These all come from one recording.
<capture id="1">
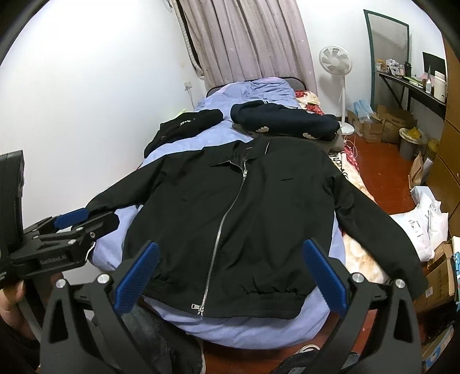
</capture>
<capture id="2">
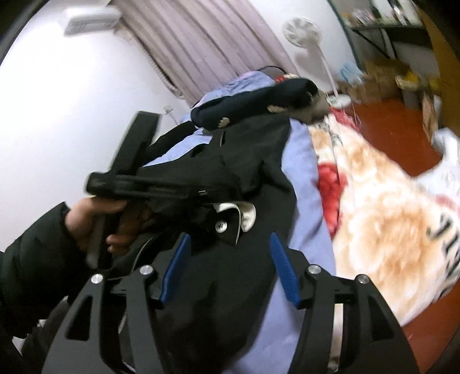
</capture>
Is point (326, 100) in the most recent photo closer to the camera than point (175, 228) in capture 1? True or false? false
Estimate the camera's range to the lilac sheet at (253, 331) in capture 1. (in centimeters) ~26 cm
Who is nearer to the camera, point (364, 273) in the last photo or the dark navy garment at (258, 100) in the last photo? point (364, 273) in the last photo
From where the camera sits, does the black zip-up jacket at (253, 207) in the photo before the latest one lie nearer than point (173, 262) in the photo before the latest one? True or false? false
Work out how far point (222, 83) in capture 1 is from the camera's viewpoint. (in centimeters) ~169 cm
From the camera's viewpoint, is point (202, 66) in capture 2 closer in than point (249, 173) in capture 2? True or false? false
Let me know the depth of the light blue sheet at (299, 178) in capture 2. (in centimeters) ~26 cm
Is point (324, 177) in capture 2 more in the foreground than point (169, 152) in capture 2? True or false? true
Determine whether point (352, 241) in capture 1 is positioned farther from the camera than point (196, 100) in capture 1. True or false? false
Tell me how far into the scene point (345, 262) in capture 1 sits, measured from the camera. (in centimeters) ~29 cm
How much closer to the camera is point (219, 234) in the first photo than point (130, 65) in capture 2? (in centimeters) 79 cm
